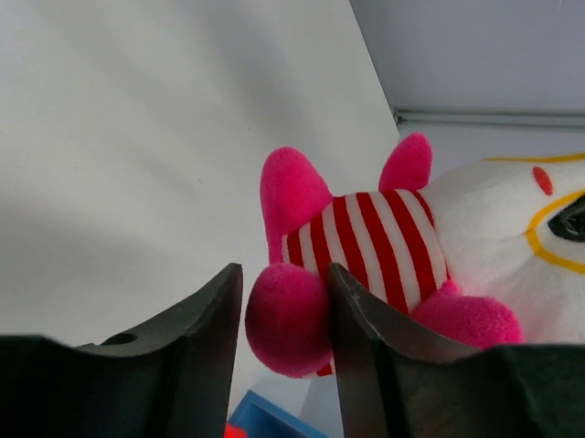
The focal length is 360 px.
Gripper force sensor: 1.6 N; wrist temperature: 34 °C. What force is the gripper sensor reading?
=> The gripper force sensor reads 1.6 N.
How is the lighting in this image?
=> Rather dim, with soft shadows.
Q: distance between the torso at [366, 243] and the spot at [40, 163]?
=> 22.0 cm.
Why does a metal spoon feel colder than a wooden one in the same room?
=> Metal conducts heat away from your hand faster than wood does.
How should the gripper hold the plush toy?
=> Close gently around a padded part, since the toy is soft and squashes easily.
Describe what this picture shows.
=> A soft toy with a white head, pink limbs and a red and white striped body is at the tips of two black gripper fingers, above a plain pale surface with something blue and red at the bottom edge.
